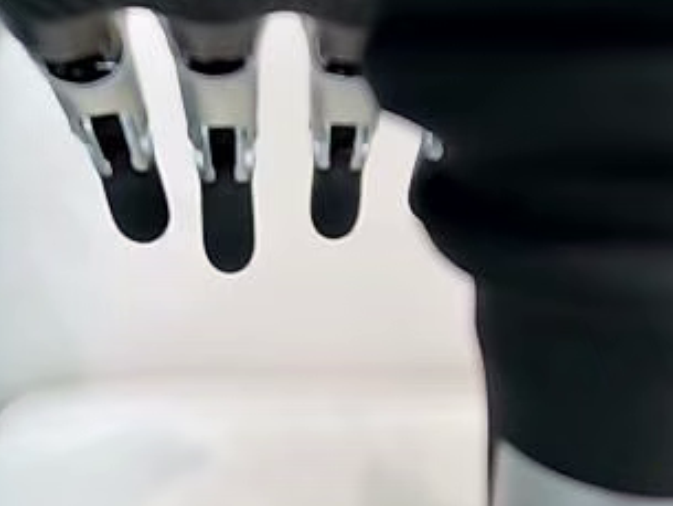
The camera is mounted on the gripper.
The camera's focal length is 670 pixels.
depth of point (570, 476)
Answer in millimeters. 66 millimeters
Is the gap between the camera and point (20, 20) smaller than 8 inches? Yes
